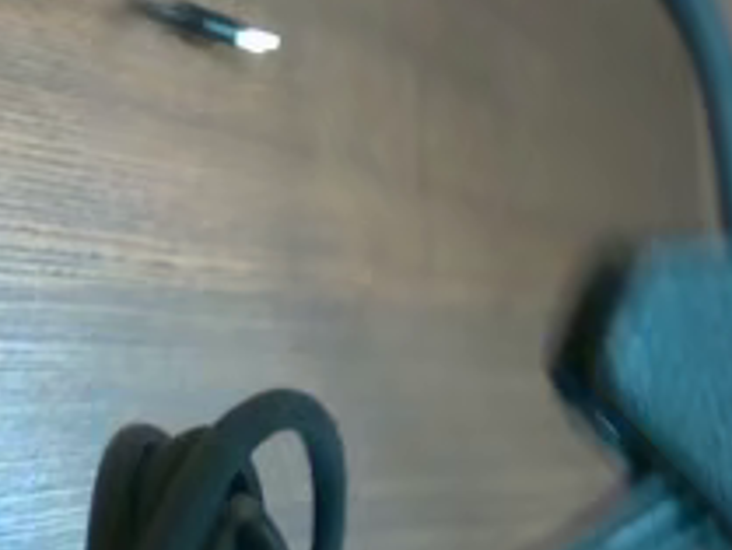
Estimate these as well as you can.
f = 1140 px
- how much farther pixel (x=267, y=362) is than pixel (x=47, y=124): 79 mm
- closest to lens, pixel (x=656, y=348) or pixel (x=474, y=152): pixel (x=656, y=348)
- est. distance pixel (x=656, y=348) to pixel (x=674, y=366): 2 mm
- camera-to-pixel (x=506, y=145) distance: 586 mm
